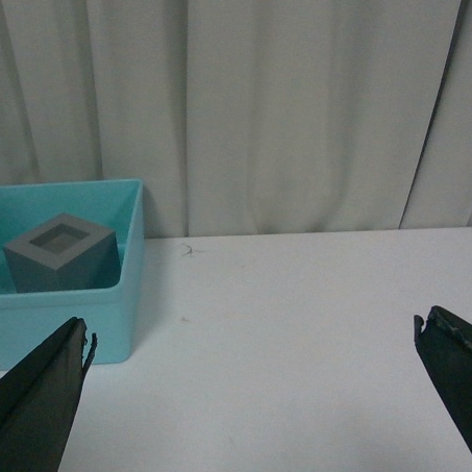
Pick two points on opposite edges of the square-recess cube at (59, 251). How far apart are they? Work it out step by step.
Actual size ≈ 12.2 cm
Edge pixels: (5, 255), (117, 248)
Size in the image = √((117 − 5)² + (255 − 248)²) = 112 px
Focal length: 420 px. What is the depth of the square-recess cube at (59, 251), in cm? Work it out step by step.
Distance from the camera = focal length × actual size / size in the image = 420 × 12.2 / 112 = 45.8 cm
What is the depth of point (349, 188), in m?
0.586
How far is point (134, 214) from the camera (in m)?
0.483
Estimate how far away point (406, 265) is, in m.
0.554
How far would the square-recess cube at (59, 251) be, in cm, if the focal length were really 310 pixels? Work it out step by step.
Distance from the camera = focal length × actual size / size in the image = 310 × 12.2 / 112 = 33.8 cm
